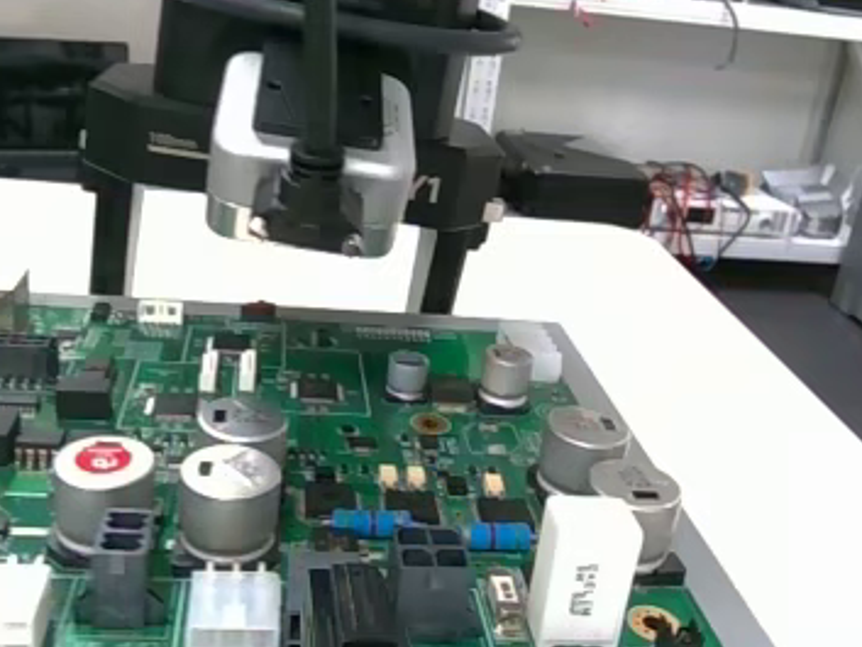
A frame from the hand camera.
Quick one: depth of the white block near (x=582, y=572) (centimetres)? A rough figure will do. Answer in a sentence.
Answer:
The depth of the white block near (x=582, y=572) is 14 cm.
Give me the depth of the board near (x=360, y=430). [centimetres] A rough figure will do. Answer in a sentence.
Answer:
The camera sees the board near (x=360, y=430) at a depth of 22 cm.
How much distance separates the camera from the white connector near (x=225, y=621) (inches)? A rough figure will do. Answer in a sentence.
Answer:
The camera is separated from the white connector near (x=225, y=621) by 6 in.
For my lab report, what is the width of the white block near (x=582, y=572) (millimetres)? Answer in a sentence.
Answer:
Width-wise, the white block near (x=582, y=572) comes in at 15 mm.
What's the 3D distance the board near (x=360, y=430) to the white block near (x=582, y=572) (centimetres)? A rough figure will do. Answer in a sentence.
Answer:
The real-world distance between the board near (x=360, y=430) and the white block near (x=582, y=572) is approximately 8 cm.
